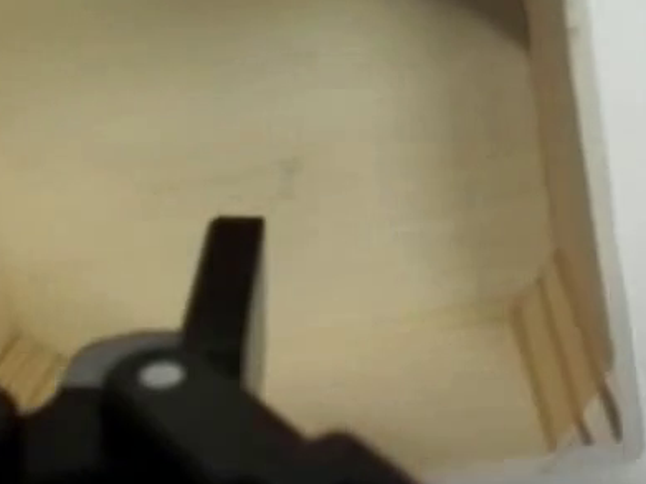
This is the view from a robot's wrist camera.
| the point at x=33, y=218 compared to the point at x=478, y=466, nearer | the point at x=478, y=466 |
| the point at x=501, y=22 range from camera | 25.0cm |
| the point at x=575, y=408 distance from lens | 22.5cm |
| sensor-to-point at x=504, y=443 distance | 23.3cm |
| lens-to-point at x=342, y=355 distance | 27.6cm |
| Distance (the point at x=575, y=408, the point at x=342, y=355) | 6.6cm |
